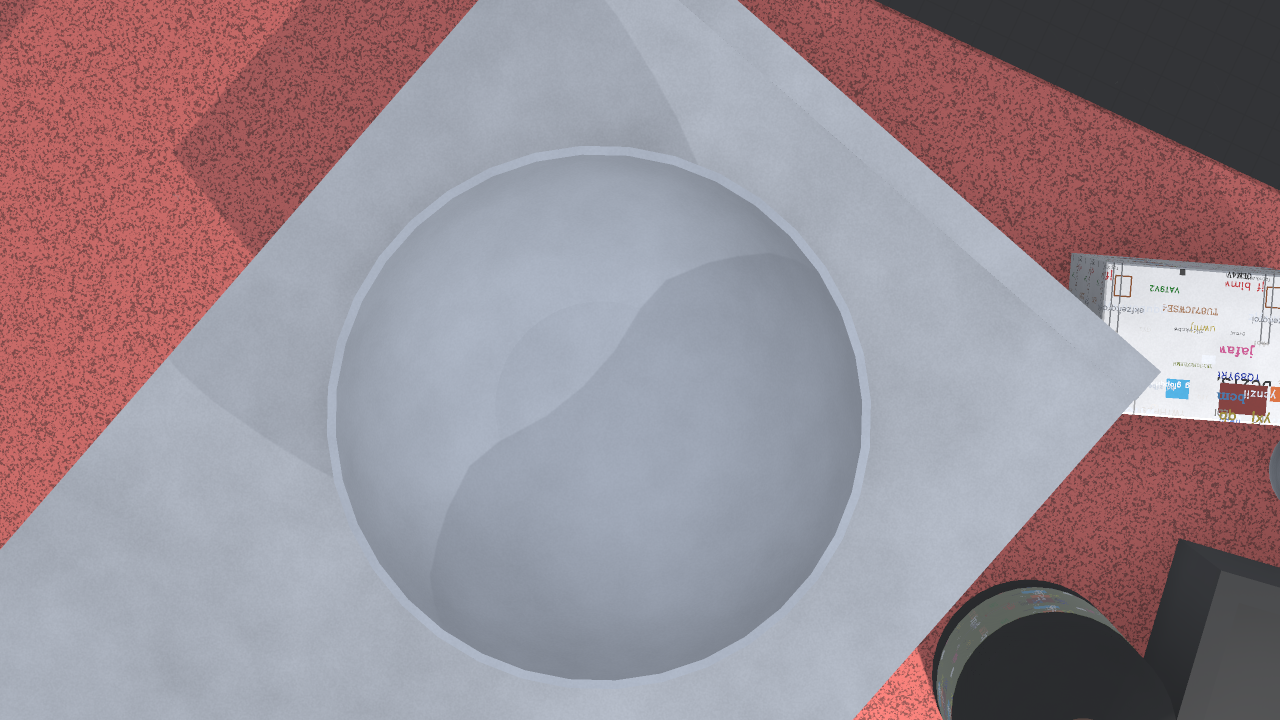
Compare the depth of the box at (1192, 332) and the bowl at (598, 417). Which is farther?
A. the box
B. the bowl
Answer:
A
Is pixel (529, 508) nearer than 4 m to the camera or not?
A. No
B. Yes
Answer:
B
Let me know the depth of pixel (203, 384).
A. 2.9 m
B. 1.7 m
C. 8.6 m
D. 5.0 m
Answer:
B
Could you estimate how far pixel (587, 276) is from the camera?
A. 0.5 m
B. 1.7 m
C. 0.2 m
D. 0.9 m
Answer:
B
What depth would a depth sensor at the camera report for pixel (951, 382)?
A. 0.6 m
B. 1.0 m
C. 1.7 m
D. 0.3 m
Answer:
C
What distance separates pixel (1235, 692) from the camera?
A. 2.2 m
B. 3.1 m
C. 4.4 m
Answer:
A
